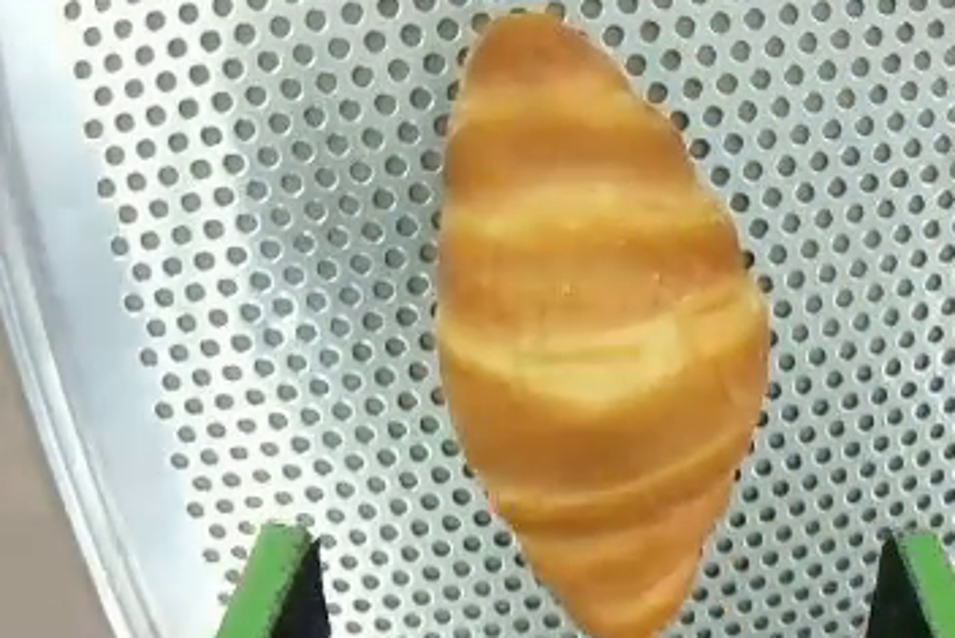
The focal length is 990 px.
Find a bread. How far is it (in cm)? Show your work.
Position in the image: (600, 321)
Opposite edges: (438, 332), (766, 332)
Span in pixels = 766 − 438 = 328 px
Physical span ≈ 6.6 cm
Depth = focal length × physical span / span in pixels = 990 × 6.6 / 328 = 19.9 cm
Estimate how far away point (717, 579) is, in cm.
25.5
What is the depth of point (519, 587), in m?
0.251
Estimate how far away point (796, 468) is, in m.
0.249
